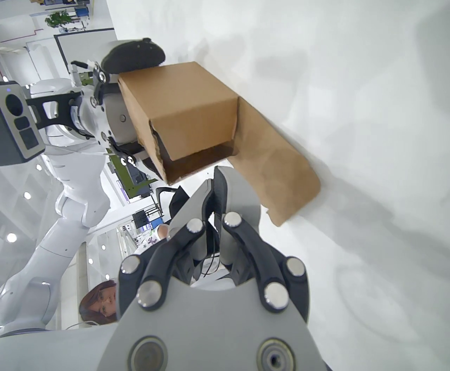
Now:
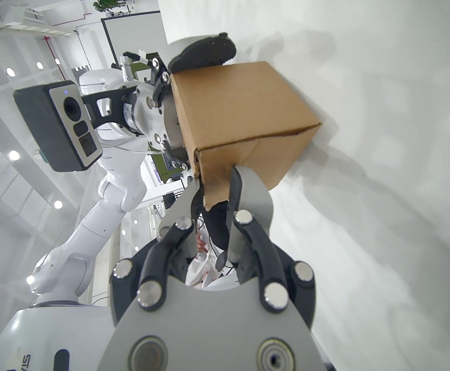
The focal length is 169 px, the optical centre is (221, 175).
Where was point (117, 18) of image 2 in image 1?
[72, 35]
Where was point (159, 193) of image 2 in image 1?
[127, 212]
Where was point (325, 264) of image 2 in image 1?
[272, 234]
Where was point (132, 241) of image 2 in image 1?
[101, 269]
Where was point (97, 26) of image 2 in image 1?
[49, 42]
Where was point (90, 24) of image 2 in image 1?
[42, 40]
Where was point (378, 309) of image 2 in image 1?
[313, 259]
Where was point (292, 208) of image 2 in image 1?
hidden
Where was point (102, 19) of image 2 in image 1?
[55, 36]
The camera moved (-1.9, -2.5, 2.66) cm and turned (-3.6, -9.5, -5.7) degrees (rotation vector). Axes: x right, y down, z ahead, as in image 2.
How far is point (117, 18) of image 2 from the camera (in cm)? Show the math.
Same point in image 1: (72, 35)
Lens distortion: too large to triangulate
Depth by eye ≈ 105.0 cm
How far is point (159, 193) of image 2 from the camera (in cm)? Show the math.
Same point in image 1: (127, 212)
Lens distortion: small
Without the rotation = (127, 212) rotated by (3.6, 9.5, 5.7) degrees = (159, 191)
Disparity in y = 191 − 193 = -2 px, too small to triangulate
Depth by eye ≈ 593.9 cm
